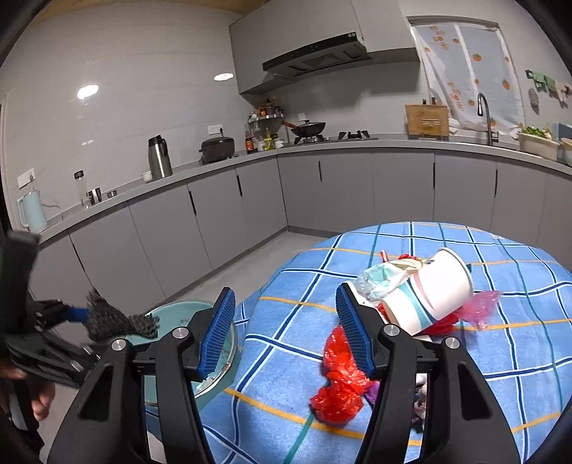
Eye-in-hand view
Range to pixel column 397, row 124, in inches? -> around 59.9in
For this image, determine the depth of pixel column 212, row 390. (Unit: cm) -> around 20.2cm
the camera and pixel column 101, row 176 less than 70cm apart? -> no
